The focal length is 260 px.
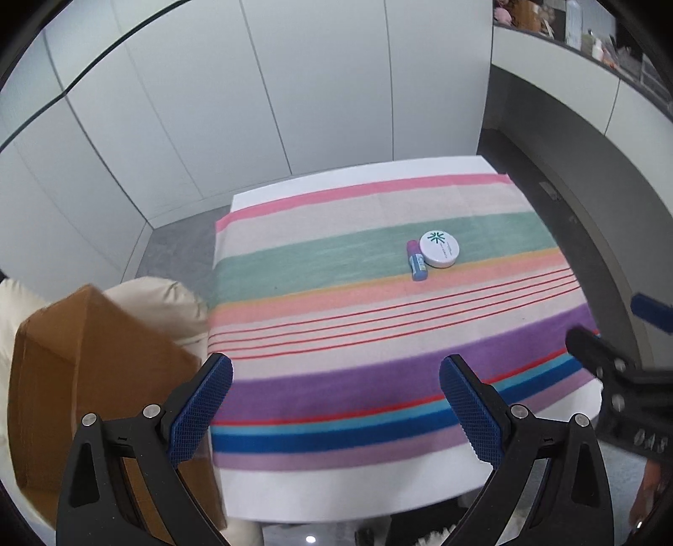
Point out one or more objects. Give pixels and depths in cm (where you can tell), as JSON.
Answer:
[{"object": "striped cloth", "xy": [378, 318], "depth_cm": 30.2}, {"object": "cream cushion", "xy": [164, 303], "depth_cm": 30.9}, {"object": "brown cardboard box", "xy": [80, 378]}, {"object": "round white tin", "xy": [440, 248], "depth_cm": 32.4}]

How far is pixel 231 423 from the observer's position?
0.831 feet

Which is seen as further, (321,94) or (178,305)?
(321,94)

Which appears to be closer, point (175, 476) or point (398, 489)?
point (175, 476)

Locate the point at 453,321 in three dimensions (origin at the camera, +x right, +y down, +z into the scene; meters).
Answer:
(0.141, 0.045, 0.286)

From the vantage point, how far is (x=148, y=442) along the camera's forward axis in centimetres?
4.8

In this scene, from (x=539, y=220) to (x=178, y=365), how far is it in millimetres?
616

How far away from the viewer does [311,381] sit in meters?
0.27

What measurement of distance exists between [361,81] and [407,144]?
1.195ft

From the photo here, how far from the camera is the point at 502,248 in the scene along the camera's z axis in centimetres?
33.0

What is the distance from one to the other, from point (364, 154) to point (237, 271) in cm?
90.8

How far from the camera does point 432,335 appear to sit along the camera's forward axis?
0.28 meters

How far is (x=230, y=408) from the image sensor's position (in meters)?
0.26

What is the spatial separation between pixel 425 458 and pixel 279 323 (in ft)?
0.76

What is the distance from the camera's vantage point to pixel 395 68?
2.277 feet

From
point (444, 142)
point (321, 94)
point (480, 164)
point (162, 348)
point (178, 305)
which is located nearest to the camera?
point (162, 348)

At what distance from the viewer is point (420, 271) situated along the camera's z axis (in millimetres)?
311

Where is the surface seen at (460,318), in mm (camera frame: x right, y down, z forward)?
(151, 43, 286)
